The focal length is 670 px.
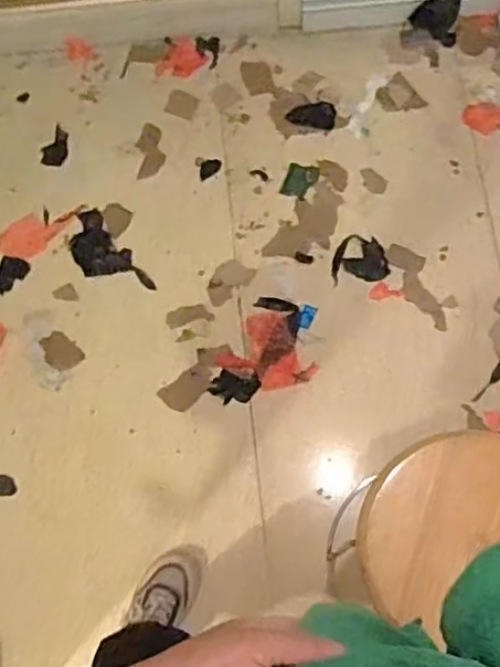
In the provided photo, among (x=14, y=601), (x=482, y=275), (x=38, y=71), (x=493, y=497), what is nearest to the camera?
(x=493, y=497)

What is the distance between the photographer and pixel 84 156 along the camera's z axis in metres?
1.51

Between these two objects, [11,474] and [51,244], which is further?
[51,244]

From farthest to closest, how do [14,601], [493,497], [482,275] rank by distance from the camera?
[482,275]
[14,601]
[493,497]

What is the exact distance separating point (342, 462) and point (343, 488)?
0.05 meters

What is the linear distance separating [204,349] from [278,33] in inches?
30.10

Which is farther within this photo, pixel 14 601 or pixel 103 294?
pixel 103 294

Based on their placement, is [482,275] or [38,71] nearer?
[482,275]

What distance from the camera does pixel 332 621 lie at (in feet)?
1.26

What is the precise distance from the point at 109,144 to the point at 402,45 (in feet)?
2.24

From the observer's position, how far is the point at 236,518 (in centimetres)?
120.7

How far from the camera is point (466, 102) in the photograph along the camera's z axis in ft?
4.98

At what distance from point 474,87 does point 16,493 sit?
128.3cm

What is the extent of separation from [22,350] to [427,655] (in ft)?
3.83

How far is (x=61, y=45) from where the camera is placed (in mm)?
1605

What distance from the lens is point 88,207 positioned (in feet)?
4.76

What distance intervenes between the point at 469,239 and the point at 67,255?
819 mm

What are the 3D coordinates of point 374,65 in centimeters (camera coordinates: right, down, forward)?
(28.1, -58.6, 155.2)

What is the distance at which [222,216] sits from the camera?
142.3 centimetres

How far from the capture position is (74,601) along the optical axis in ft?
3.82

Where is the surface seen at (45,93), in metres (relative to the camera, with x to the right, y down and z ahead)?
(-0.436, -0.510, 1.566)

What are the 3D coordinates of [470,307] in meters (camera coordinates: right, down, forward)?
(0.441, -0.049, 1.324)

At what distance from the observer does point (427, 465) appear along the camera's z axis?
80.2 centimetres
